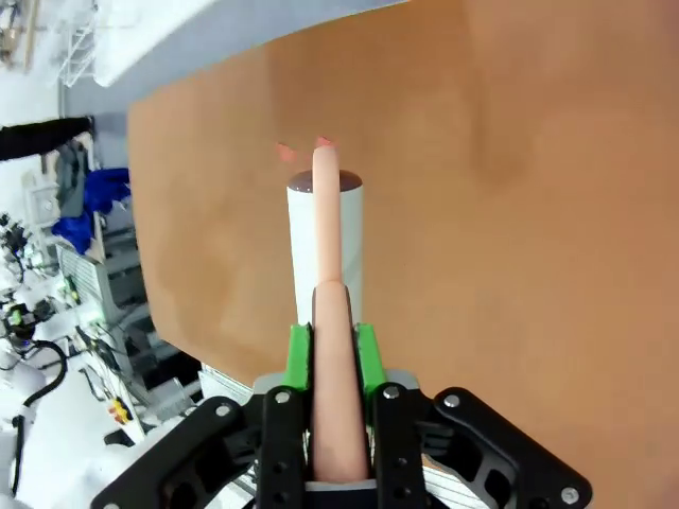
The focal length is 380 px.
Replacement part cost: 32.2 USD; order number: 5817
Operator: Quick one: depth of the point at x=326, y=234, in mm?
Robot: 164
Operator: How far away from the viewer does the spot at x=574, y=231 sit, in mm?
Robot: 306
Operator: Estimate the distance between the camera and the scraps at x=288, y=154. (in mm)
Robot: 484
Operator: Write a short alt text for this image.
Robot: A black and green gripper with a long pinkish-tan object reaches over a brown surface near a white cylinder.
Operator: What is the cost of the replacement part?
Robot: The replacement part costs 32.2 USD.
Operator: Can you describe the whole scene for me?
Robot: A black gripper with green parts is at the bottom of the view, with a long pinkish-tan object in the middle of it. Beyond it are a white cylinder with a brown end and a couple of small reddish pieces on a broad brown surface. A cluttered room with cables, equipment and dark and blue cloth shows along the left side.
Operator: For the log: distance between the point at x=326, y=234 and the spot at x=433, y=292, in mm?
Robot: 275
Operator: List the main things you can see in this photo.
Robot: Black and green gripper, long pinkish-tan object, white cylinder with a brown end, small reddish pieces, brown surface, cluttered room
